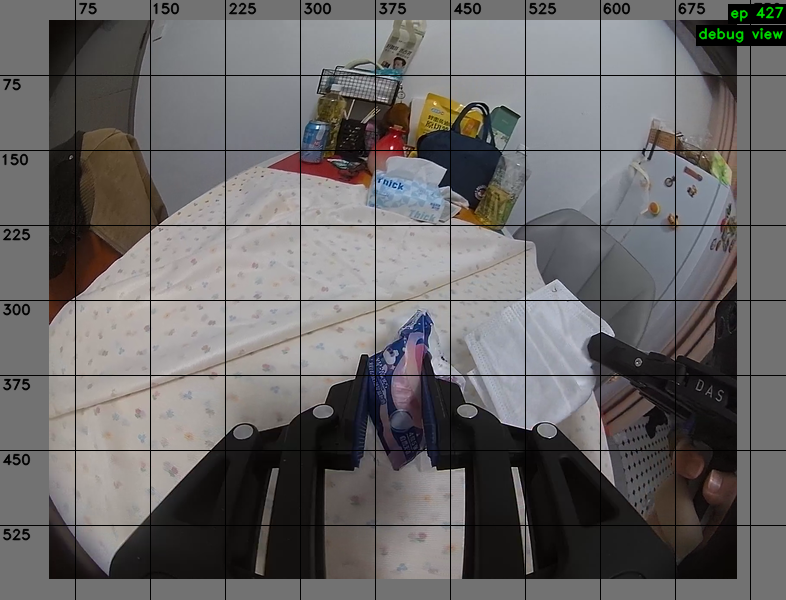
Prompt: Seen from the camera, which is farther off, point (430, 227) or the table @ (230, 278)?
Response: point (430, 227)

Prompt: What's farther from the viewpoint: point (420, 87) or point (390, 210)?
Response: point (420, 87)

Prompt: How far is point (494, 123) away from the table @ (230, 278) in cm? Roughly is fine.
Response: 94

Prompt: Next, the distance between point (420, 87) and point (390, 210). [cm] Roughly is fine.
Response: 67

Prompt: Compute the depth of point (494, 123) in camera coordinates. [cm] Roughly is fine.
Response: 74

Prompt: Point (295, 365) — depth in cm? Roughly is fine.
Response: 20

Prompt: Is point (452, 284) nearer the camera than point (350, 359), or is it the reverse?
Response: point (350, 359)

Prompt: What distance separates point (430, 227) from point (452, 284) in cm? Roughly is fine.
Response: 15

